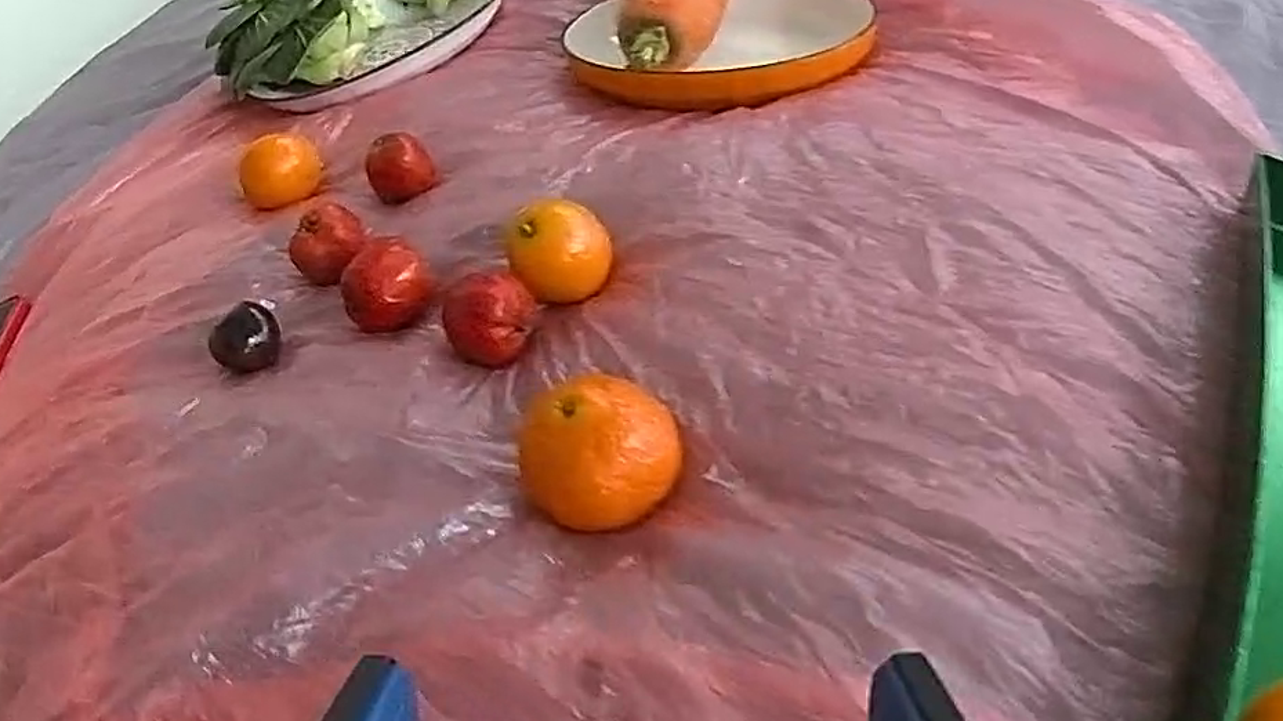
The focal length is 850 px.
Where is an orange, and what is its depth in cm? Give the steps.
Position in the image: (601, 445)
Edges: (520, 460), (680, 444)
Size in pixels = sqrt((680 - 520)^2 + (460 - 444)^2) = 161 px
Actual size ≈ 4.4 cm
Distance from the camera = focal length * actual size / size in pixels = 850 * 4.4 / 161 = 23.2 cm
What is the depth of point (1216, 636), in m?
0.169
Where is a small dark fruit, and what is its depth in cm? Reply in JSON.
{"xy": [249, 339], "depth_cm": 29.5}
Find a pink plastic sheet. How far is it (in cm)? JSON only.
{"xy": [924, 301], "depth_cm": 25.8}
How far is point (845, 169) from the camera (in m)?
0.306
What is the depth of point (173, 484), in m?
0.258
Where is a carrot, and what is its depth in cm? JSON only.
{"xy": [670, 14], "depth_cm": 37.9}
